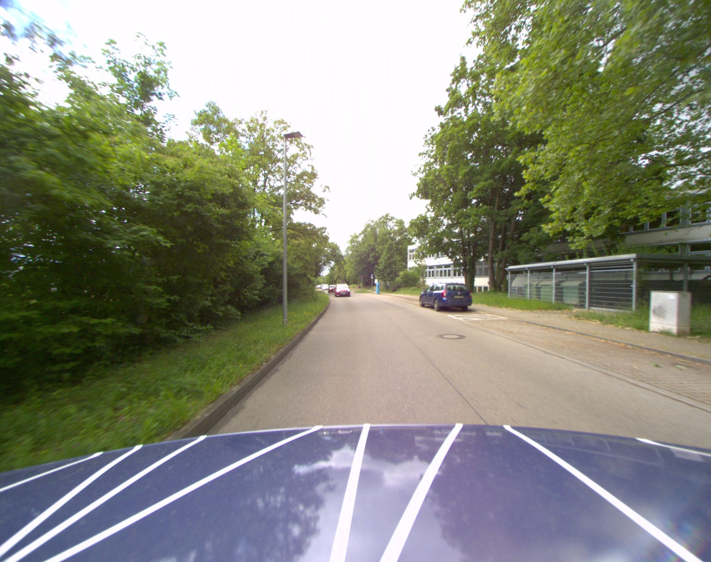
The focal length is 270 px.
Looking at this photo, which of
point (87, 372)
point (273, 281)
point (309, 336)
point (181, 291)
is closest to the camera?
point (87, 372)

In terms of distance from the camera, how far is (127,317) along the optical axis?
5364 mm

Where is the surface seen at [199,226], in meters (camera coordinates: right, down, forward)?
(-3.16, -1.10, 5.77)

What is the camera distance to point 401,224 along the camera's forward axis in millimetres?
67091

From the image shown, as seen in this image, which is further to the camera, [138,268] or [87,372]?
[138,268]

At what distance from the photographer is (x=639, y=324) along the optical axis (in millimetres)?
8515

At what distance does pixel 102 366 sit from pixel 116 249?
2.58 metres

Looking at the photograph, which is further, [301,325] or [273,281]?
[273,281]

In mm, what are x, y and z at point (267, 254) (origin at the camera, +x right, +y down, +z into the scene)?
(-3888, -1160, 12468)

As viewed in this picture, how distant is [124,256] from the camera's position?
4.34 m

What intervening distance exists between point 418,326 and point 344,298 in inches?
804

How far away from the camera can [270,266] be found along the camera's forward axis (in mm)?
12910

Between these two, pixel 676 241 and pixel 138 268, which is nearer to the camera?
pixel 138 268

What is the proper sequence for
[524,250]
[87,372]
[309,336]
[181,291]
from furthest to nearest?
[524,250] > [309,336] > [181,291] > [87,372]

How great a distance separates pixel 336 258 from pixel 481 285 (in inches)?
999

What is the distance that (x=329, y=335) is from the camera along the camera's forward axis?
9043 millimetres

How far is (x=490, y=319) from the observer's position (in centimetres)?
1163

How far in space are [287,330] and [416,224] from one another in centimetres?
2145

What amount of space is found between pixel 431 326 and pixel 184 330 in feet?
26.7

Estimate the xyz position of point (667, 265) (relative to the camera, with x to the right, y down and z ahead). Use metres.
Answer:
(12.42, -0.62, 10.30)

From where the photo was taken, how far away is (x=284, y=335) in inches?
308

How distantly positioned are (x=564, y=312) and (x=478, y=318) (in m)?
4.56

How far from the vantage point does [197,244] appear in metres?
6.35
